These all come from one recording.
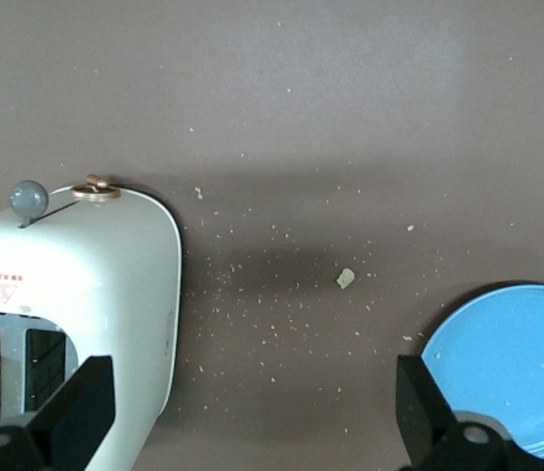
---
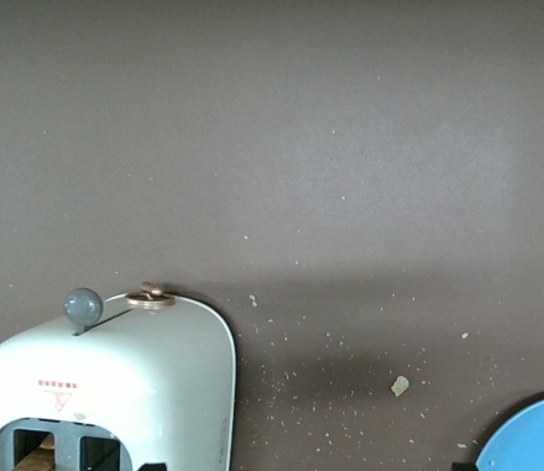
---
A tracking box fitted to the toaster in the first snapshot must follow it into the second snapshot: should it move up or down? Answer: Down.
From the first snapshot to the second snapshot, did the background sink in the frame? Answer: Yes.
